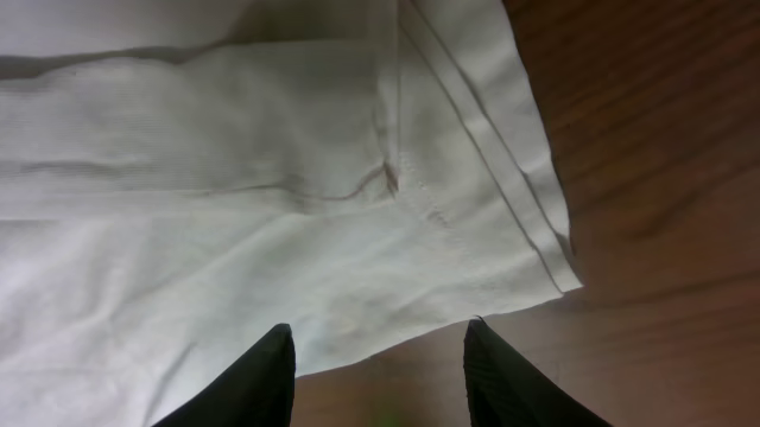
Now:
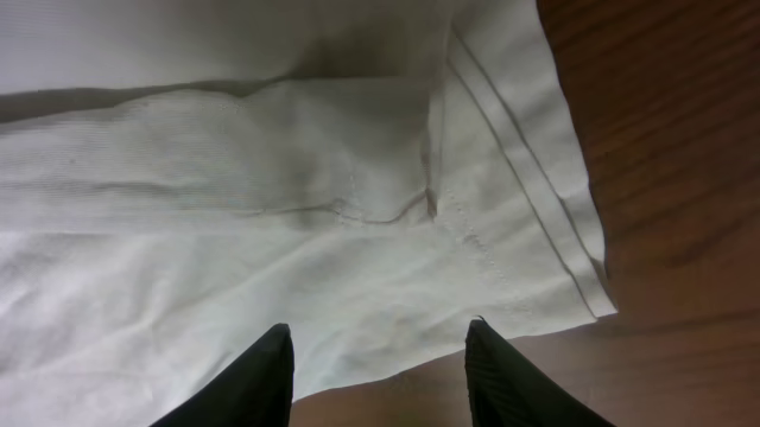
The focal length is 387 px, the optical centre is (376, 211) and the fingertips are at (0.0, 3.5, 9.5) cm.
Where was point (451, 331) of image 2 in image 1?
[421, 312]
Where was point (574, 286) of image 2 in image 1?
[540, 262]
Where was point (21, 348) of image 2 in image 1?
out of view
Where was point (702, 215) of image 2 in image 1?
[662, 187]
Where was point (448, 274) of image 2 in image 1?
[413, 253]
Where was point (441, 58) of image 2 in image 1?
[391, 22]
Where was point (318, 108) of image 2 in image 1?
[261, 75]
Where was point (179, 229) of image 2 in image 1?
[128, 213]
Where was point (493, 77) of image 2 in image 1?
[449, 45]
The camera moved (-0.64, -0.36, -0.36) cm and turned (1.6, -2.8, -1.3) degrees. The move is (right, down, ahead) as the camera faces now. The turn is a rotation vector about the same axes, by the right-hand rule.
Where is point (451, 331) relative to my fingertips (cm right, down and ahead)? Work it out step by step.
In image 1: (421, 312)
Lens distortion: small, but the shift is too small to rely on once the turn is undone
Estimated depth ≈ 15.9 cm
Right of the camera = (x - centre x) · depth / focal length = (451 - 376) · 15.9 / 387 = 3.1 cm
Down from the camera = (y - centre y) · depth / focal length = (331 - 211) · 15.9 / 387 = 4.9 cm
From the fingertips = (right, down, depth) - fingertips = (3.1, 4.9, 15.9) - (0.0, 3.5, 9.5) = (3.1, 1.4, 6.4) cm
Would the fingertips close on that exact spot? no
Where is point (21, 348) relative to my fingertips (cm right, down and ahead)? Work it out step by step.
In image 1: out of view, so can't triangulate
Estimated depth ≈ 17.1 cm
Right of the camera ≈ -15.9 cm
Down from the camera ≈ 6.1 cm
From the fingertips = (right, down, depth) - fingertips = (-15.9, 6.1, 17.1) - (0.0, 3.5, 9.5) = (-15.9, 2.6, 7.6) cm
Would the fingertips close on that exact spot? no
